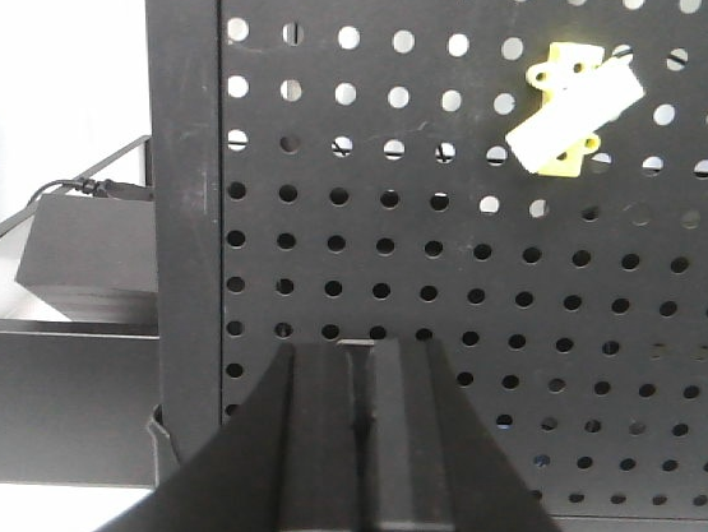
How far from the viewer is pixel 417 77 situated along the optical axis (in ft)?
0.566

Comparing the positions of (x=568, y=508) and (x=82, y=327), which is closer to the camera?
(x=568, y=508)

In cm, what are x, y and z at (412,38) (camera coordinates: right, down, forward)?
(1.7, -6.5, 17.6)

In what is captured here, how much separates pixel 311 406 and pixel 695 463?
186mm

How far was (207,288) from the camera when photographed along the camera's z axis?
0.197m

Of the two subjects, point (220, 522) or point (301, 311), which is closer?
point (220, 522)

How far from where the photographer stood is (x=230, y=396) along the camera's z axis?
0.215m

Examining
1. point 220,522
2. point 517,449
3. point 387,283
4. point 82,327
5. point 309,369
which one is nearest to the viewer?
point 220,522

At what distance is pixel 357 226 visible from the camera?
0.190m

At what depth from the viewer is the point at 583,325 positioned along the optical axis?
202mm

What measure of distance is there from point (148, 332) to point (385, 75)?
13.9cm

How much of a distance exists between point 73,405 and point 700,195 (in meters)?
0.231

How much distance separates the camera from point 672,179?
18.5cm

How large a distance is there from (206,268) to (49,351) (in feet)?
0.282

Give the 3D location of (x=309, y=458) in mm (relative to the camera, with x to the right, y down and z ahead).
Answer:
(-6, 25, 83)

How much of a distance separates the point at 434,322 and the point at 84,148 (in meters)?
0.783

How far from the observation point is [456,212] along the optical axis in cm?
18.8

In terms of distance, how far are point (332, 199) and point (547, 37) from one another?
3.02 inches

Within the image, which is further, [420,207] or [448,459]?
[420,207]

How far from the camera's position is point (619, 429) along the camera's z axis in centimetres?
21.7

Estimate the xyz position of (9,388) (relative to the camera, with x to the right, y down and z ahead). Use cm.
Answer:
(-12.9, 4.6, 24.3)

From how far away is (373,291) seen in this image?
20.3cm

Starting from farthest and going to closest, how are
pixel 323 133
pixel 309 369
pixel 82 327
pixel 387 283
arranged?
1. pixel 82 327
2. pixel 387 283
3. pixel 323 133
4. pixel 309 369
